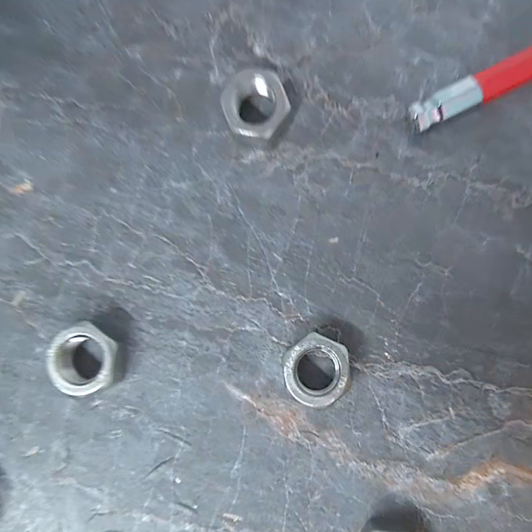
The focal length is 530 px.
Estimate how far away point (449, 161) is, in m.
0.206
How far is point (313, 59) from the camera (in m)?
0.207
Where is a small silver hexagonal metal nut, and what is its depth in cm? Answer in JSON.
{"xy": [85, 358], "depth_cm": 19.8}
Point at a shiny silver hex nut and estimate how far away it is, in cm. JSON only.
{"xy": [257, 106], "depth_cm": 20.1}
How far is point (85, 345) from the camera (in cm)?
19.8
